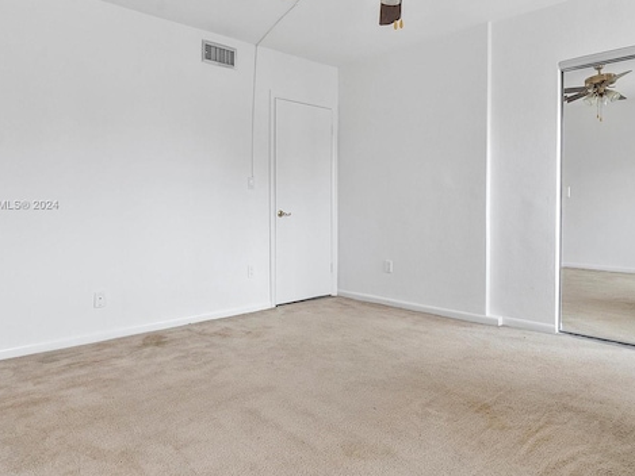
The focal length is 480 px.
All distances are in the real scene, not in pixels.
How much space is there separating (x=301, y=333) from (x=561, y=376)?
192cm

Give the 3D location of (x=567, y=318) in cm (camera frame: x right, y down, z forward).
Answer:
(202, 64, 389)

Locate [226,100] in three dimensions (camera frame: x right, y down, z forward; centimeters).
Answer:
(-86, -131, 445)

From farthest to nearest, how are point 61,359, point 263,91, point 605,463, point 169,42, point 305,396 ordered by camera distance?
point 263,91
point 169,42
point 61,359
point 305,396
point 605,463

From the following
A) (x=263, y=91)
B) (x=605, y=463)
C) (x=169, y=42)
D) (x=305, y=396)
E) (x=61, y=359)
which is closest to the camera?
(x=605, y=463)

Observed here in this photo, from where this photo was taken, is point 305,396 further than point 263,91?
No

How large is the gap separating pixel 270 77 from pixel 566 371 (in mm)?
3659

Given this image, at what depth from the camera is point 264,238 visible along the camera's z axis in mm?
4860

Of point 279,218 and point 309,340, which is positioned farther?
point 279,218

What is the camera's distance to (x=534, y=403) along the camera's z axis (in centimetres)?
259

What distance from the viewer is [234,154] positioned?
4549mm

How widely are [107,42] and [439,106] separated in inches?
117

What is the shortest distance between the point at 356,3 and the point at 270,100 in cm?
148

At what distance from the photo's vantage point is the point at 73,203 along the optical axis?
3.57 metres

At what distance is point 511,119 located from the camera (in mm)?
4030

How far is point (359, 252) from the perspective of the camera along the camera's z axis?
5.32 meters

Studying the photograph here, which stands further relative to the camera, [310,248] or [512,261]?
[310,248]

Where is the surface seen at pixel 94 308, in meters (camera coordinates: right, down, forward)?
(-1.73, 0.54, 3.73)

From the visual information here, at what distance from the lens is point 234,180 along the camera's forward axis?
15.0ft

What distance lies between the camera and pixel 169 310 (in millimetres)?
4176

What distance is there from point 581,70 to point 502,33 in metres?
0.74

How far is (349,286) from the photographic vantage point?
5.45 meters

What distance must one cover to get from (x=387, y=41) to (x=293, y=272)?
2.55 metres
